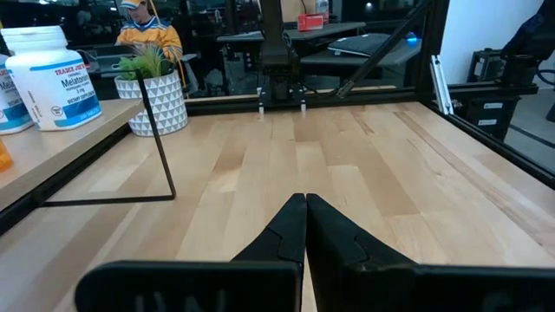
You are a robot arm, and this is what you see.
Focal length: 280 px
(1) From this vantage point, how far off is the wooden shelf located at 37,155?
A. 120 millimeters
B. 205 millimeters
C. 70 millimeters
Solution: B
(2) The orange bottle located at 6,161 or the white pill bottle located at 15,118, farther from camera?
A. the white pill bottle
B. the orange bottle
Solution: A
